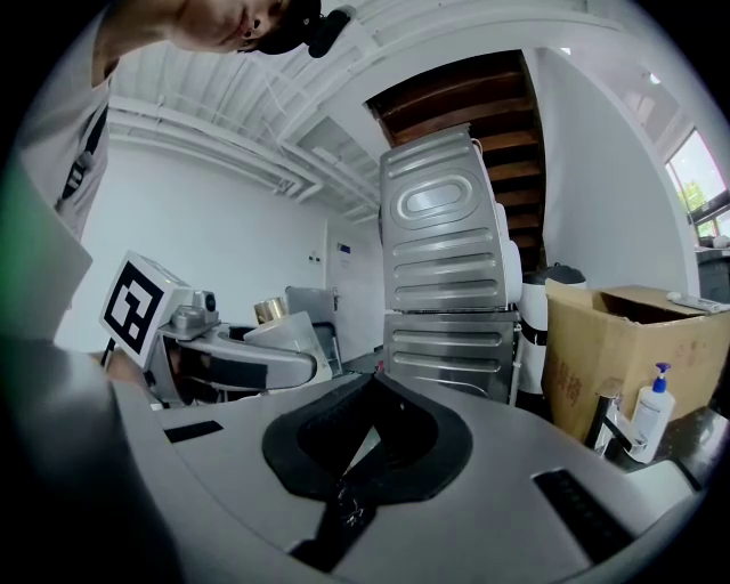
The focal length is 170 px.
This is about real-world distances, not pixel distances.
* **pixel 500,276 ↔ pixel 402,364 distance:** 0.49 metres.
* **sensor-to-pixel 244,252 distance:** 1.41 metres.
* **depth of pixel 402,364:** 0.67 metres.
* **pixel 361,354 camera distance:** 2.66 metres.
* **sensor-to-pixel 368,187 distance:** 1.89 metres.
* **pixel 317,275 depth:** 2.14 metres.
